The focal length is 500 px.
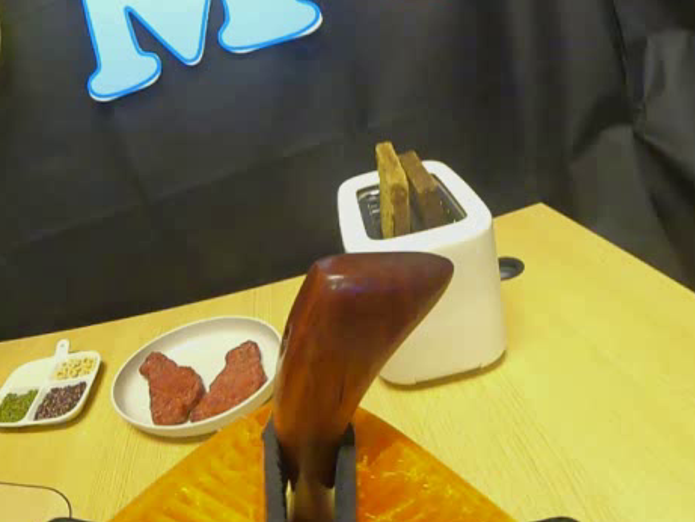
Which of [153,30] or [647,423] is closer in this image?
[647,423]

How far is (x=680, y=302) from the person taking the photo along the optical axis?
1.279ft

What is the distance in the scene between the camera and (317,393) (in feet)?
0.330

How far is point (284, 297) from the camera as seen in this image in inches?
25.47

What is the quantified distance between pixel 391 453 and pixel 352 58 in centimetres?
66.5

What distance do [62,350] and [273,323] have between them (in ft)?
1.046

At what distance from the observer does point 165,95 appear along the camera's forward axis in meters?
0.624

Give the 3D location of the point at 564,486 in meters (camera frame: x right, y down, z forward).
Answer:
(0.151, 0.181, 0.271)

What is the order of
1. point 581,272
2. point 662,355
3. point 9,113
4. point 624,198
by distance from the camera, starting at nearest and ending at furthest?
point 662,355 → point 581,272 → point 9,113 → point 624,198

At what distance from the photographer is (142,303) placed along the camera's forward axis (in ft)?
2.452

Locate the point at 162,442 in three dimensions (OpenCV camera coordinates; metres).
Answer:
(-0.176, 0.209, 0.416)

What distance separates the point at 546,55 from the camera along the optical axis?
67.1 cm

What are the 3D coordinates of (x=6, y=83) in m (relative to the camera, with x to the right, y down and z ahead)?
(-0.527, -0.295, 0.551)

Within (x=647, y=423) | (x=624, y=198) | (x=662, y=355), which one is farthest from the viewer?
(x=624, y=198)

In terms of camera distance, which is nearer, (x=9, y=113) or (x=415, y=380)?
(x=415, y=380)

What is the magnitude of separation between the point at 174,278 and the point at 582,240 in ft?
2.001

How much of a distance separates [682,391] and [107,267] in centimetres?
78.1

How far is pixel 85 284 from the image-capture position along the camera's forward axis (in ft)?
2.338

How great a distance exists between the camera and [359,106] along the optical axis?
681 mm

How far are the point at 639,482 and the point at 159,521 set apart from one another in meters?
0.313

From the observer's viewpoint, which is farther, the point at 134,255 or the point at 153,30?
the point at 134,255

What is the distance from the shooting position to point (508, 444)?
12.82 inches

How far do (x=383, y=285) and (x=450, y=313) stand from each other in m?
0.286
